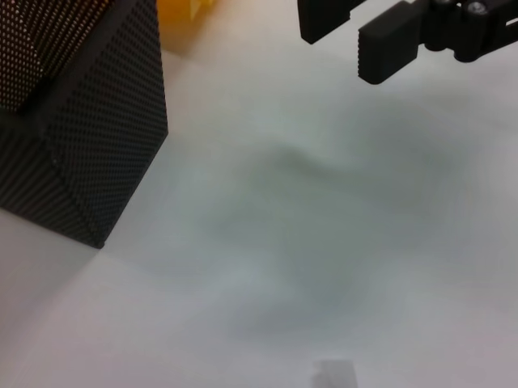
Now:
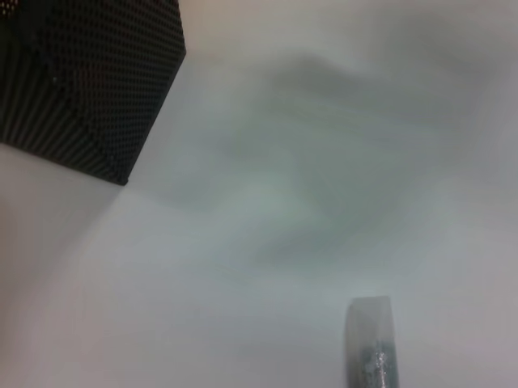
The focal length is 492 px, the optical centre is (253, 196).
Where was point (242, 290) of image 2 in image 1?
[202, 353]
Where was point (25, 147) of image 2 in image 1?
[13, 210]
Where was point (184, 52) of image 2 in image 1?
[166, 133]
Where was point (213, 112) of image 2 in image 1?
[187, 187]
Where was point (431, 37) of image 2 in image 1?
[381, 135]
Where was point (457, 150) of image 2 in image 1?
[401, 234]
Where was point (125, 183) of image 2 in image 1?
[101, 247]
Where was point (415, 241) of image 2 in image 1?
[361, 314]
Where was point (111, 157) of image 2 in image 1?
[92, 224]
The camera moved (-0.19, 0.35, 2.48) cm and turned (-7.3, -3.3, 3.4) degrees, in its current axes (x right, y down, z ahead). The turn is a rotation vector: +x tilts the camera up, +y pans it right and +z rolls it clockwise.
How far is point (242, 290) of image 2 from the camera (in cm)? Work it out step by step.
Match in image 1: (202, 353)
Lens distortion: small
With the camera's turn undone = (202, 353) rotated by (7.3, 3.3, -3.4) degrees = (239, 288)
Shift in x = 239 - 242 = -3 px, too small to triangulate
Estimated depth: about 20.1 cm
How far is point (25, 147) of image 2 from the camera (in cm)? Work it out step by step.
Match in image 1: (13, 210)
Lens distortion: small
With the camera's turn undone = (13, 210) rotated by (7.3, 3.3, -3.4) degrees = (46, 161)
Shift in x = 46 - 25 = 21 px
Pixels from centre = 46 - 253 = -207 px
Depth = (focal length * move right - pixels from centre * move ahead) / shift = (492 * (-0.19) - (-207) * 2.48) / 21 = (-93.48 - (-513.36)) / 21 = 419.88 / 21 = 20.0 cm
